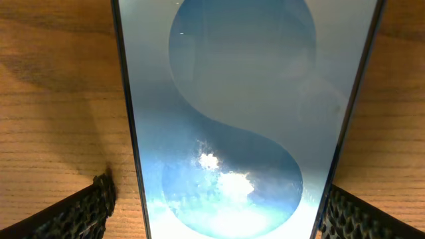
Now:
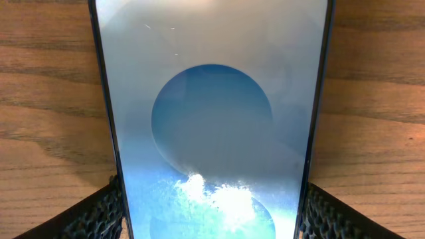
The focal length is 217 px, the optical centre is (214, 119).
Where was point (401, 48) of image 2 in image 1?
out of view
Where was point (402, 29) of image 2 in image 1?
out of view
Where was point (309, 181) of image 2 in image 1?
on the gripper
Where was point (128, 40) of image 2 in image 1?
out of view
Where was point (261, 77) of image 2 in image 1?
out of view
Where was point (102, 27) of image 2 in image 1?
out of view
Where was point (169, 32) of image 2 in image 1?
out of view
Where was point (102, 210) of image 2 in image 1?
on the gripper
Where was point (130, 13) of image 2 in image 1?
out of view
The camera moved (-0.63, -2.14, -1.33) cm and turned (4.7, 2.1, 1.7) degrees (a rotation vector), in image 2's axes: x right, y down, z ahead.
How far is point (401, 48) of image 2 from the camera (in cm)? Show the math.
In image 1: out of view, so can't triangulate
Depth ≈ 7.7 cm
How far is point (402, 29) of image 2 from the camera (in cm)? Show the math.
In image 1: out of view, so can't triangulate
Depth ≈ 7.5 cm
